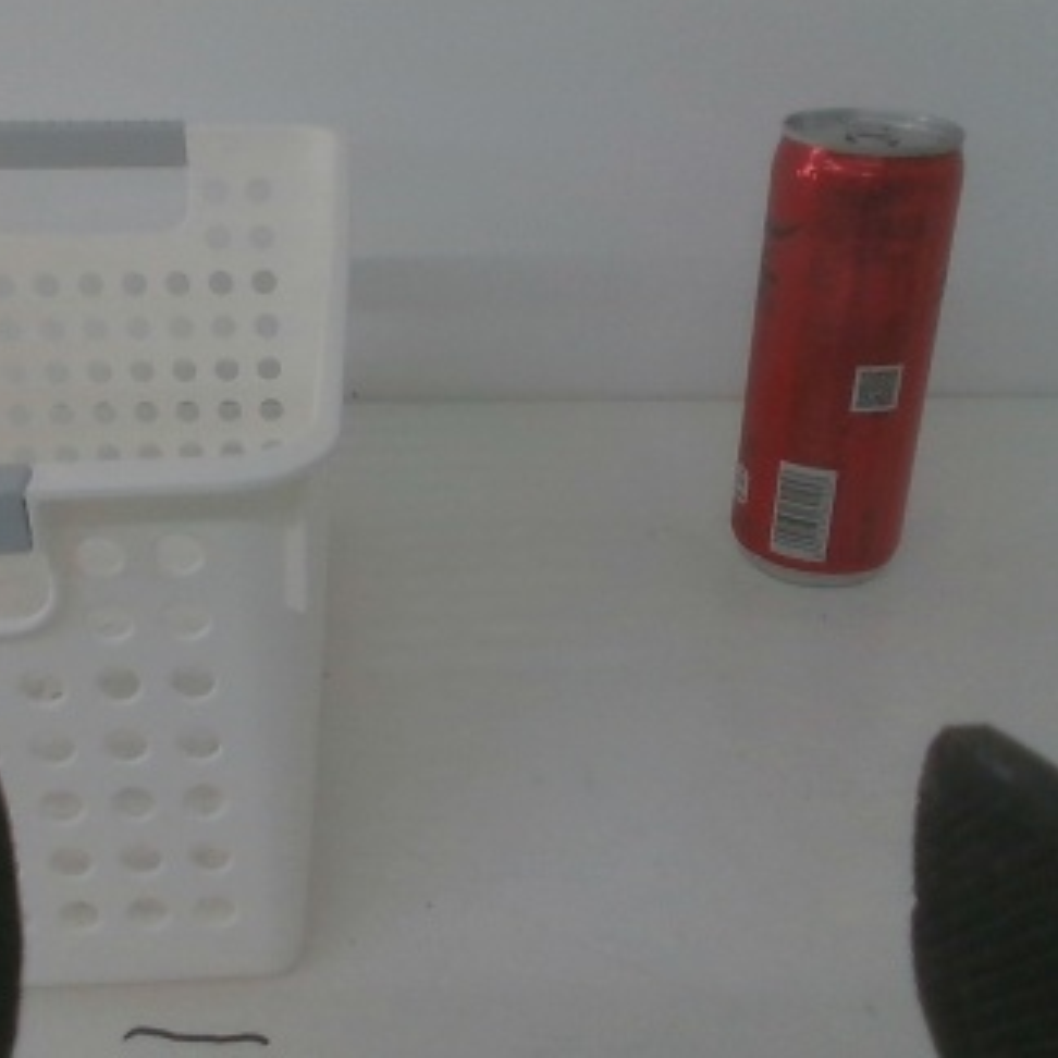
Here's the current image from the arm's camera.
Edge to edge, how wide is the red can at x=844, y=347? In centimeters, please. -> 5.4 centimeters
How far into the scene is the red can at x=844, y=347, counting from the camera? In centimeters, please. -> 44.3 centimeters
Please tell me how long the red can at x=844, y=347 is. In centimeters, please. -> 15.1 centimeters
